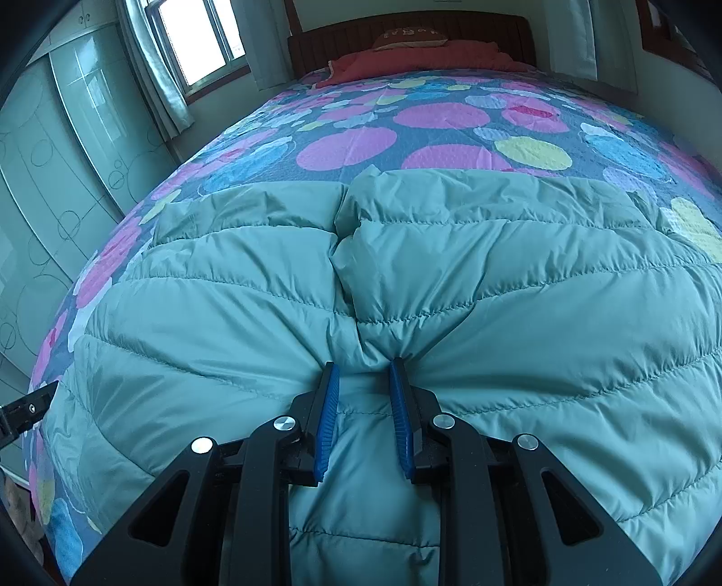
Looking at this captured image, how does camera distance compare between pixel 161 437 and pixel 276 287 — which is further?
pixel 276 287

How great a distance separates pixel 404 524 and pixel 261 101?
2175mm

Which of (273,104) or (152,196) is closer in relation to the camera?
(152,196)

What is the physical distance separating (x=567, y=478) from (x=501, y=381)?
0.05 metres

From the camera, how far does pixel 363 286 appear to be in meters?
0.12

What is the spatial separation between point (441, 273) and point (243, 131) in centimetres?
80.1

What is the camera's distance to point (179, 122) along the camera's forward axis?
4.717ft

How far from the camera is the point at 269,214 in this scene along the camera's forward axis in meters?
0.16

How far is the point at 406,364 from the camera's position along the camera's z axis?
11.5 cm

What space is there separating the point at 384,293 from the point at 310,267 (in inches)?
1.55

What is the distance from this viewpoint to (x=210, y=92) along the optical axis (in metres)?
1.38

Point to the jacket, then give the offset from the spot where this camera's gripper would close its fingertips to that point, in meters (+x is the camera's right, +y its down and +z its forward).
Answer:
(518,288), offset (0.063, -0.042, -0.025)

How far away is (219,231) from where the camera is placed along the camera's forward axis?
150 mm

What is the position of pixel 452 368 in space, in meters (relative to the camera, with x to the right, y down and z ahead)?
(0.034, 0.026, 0.103)

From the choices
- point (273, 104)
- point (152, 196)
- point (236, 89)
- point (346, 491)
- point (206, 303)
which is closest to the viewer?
point (346, 491)

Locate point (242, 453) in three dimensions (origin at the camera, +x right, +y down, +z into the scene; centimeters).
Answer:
(-3.6, 4.4, 6.6)

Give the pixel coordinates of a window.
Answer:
(198, 40)

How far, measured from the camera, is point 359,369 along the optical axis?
0.390ft

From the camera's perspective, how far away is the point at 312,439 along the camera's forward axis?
7.2 centimetres
